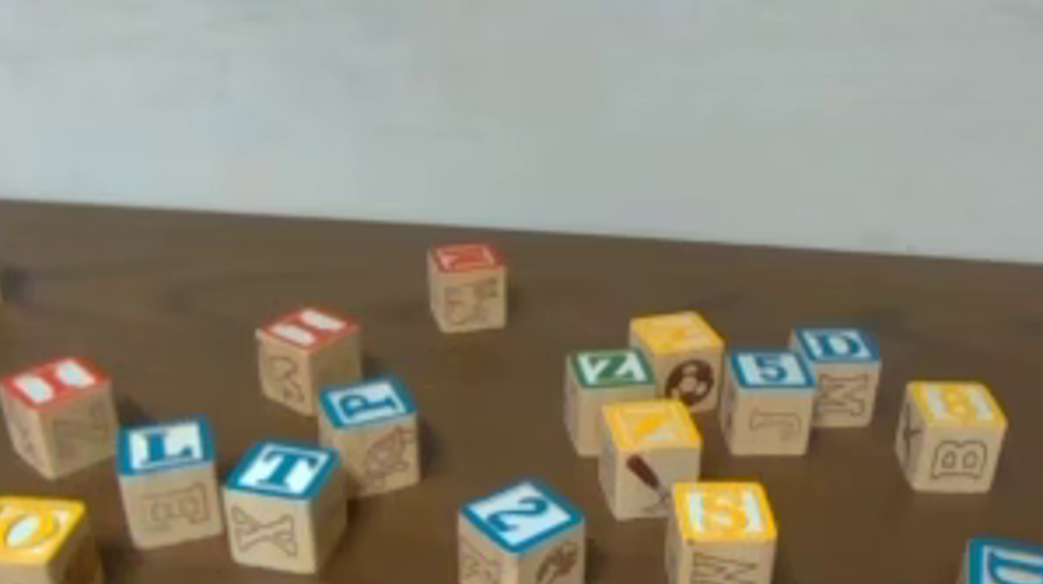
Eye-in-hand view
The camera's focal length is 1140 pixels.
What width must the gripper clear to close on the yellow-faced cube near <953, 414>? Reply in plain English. Around 3.7 cm across.
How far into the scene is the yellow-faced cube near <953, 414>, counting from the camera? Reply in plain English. About 40.7 cm.
